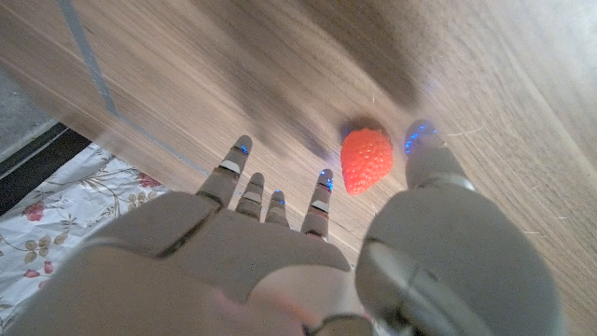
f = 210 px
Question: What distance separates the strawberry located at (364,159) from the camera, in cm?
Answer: 14.4 cm

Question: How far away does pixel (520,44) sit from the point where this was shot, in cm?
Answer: 9.8 cm

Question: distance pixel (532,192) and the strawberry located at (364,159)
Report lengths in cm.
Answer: 12.8 cm

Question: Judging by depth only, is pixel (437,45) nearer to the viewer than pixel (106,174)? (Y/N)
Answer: Y

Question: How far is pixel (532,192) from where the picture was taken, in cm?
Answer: 15.3 cm

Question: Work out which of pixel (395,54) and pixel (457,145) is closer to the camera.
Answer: pixel (395,54)

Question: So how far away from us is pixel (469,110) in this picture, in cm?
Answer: 12.8 cm

